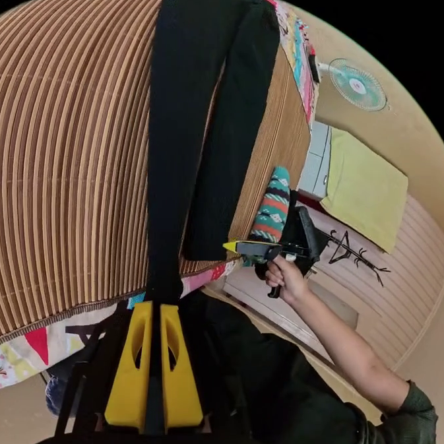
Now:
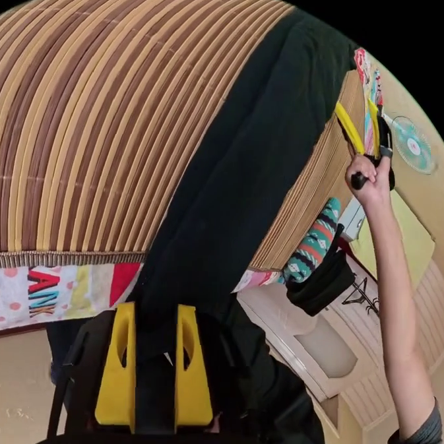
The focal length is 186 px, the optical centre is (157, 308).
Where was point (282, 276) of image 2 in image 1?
[246, 260]
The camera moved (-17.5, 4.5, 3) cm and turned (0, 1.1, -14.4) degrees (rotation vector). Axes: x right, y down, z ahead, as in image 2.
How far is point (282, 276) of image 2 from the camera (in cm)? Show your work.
Match in image 1: (246, 260)
Lens distortion: too large to triangulate
Depth by eye ≈ 83.2 cm
